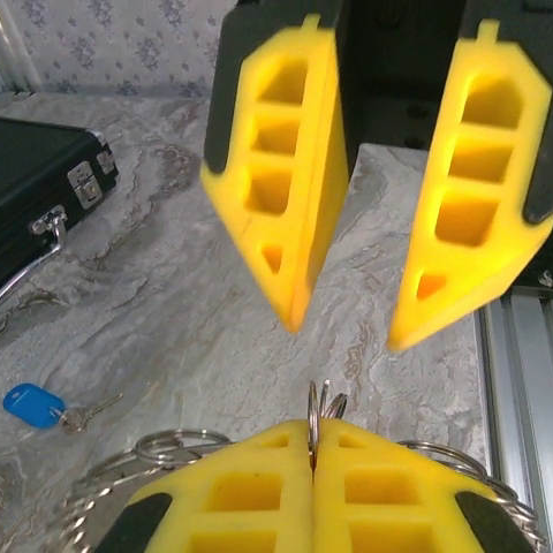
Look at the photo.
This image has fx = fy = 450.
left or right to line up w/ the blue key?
Left, as far as I can tell.
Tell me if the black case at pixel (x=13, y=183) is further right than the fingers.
No.
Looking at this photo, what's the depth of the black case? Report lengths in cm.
Around 37.9 cm.
